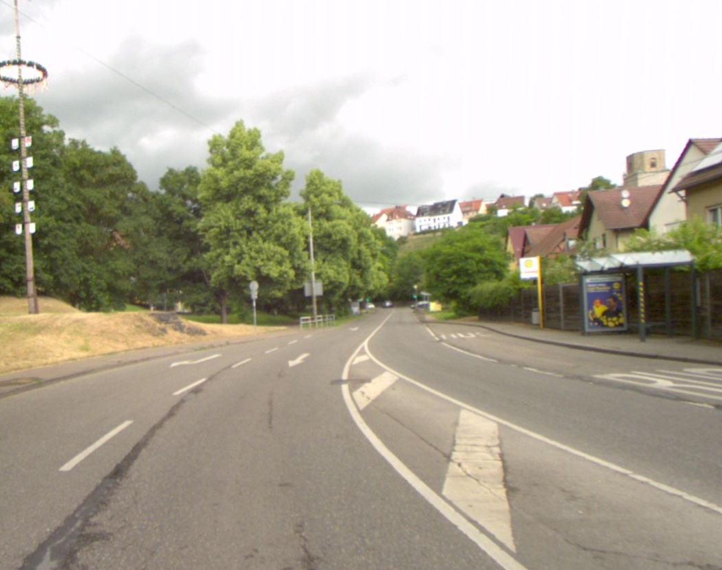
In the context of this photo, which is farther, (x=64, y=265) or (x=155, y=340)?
(x=64, y=265)

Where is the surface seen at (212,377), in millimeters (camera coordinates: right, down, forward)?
(-3891, 2353, 15487)

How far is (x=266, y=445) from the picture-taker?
7.68 m

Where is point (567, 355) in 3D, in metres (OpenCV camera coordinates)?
(5.64, 2.11, 20.37)

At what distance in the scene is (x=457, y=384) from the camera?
13.8 meters

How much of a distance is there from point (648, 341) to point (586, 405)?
11785 millimetres

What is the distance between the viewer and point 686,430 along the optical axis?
9234 millimetres

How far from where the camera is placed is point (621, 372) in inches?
617

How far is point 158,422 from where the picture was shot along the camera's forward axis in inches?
361

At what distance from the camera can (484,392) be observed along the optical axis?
1264 centimetres

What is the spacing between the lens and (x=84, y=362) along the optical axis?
18547mm

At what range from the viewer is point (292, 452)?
732cm

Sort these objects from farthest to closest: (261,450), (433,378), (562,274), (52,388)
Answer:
(562,274)
(433,378)
(52,388)
(261,450)

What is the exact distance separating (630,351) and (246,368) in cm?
1038

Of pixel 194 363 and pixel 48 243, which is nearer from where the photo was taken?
pixel 194 363

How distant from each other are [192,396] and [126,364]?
6.79 m

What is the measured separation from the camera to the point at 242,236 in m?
44.6

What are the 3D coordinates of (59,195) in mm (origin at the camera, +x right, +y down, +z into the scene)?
(-23331, -7083, 44234)

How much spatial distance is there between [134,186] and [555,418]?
56785 mm

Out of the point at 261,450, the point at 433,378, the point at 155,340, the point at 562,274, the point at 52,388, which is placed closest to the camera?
the point at 261,450

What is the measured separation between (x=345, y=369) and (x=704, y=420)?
27.9 feet

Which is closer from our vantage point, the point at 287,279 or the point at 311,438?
the point at 311,438

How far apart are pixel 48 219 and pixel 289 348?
26425 millimetres
